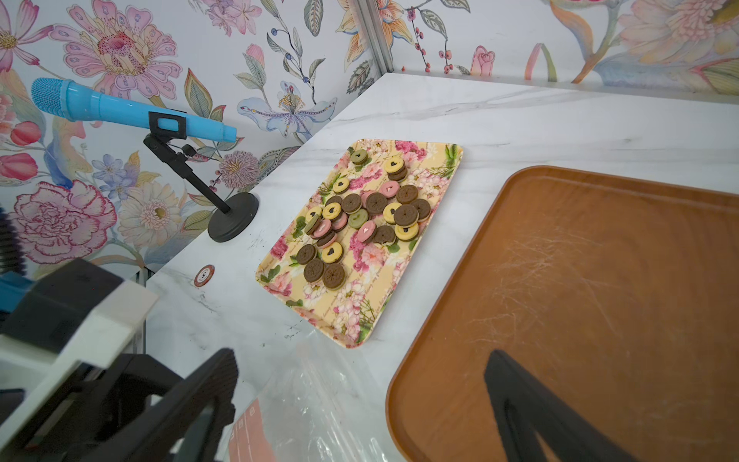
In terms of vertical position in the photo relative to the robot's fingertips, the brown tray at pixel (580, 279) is further up.
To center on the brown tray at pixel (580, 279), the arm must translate right.
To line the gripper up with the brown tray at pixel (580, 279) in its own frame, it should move 19.2 cm right and 5.6 cm down.
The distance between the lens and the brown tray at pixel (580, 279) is 22.7 cm.
